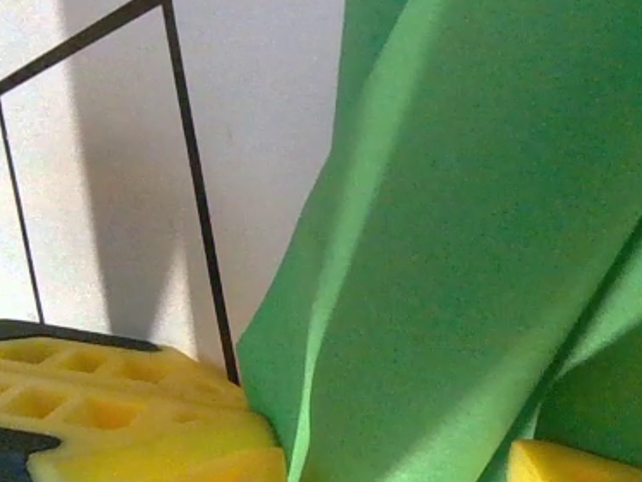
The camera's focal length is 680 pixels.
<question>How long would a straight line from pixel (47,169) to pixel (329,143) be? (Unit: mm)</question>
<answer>about 113mm</answer>
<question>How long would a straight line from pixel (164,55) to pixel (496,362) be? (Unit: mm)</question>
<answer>about 92mm</answer>
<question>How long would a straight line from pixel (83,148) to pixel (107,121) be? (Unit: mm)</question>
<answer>about 16mm</answer>
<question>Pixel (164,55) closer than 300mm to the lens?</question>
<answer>yes</answer>
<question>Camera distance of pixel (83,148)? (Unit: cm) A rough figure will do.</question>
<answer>about 17cm</answer>
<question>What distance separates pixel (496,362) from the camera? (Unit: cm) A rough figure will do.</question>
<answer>about 9cm</answer>
